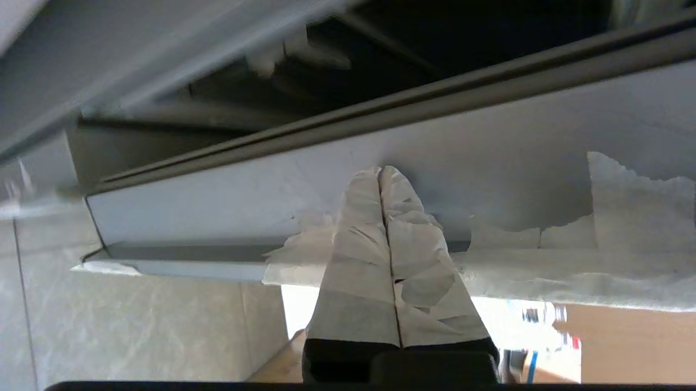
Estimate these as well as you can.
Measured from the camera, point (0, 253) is 570 mm away.
